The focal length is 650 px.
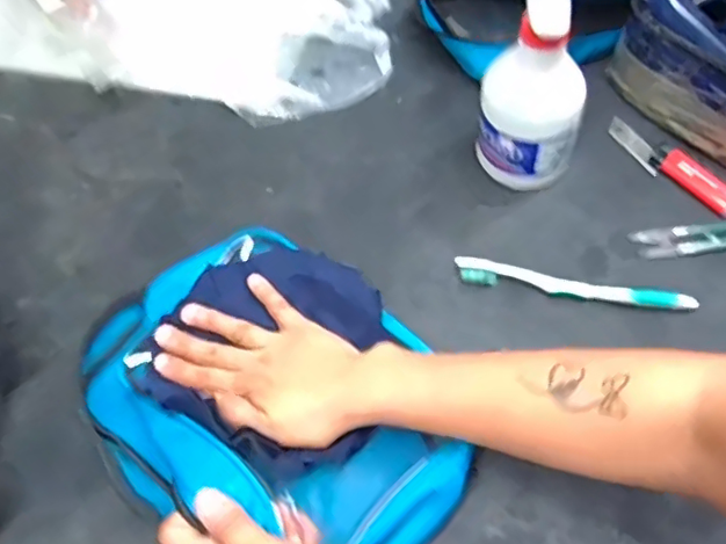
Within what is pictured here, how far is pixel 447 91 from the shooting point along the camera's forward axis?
590 mm

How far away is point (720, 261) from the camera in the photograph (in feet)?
1.605

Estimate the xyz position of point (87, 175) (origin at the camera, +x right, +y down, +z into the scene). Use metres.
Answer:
(-0.240, -0.085, 0.593)

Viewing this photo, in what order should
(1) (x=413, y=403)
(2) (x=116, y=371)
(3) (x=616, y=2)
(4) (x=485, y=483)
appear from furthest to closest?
1. (3) (x=616, y=2)
2. (2) (x=116, y=371)
3. (4) (x=485, y=483)
4. (1) (x=413, y=403)

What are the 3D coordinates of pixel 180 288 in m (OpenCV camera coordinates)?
(-0.133, 0.012, 0.493)

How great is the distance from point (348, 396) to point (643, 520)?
0.208 metres

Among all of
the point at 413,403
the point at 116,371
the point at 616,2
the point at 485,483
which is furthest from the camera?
the point at 616,2

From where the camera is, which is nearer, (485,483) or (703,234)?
(485,483)

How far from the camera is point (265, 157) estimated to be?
58.4cm

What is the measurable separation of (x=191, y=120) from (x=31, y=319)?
21.6 cm

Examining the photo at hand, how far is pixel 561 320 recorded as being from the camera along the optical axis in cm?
47.9

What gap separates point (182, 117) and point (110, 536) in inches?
13.96

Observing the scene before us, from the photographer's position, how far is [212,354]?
476mm

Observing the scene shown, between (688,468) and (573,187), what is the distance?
27.7 cm

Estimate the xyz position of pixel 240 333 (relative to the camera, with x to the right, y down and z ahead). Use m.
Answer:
(-0.088, 0.044, 0.485)

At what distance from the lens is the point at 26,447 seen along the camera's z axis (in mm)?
479

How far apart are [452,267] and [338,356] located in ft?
0.432

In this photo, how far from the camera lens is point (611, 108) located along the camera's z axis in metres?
0.574

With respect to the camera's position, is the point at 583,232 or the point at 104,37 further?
the point at 104,37

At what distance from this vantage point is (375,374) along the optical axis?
407mm

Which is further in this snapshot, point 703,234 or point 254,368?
point 703,234

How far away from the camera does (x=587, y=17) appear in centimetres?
63.5

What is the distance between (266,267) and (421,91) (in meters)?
0.225
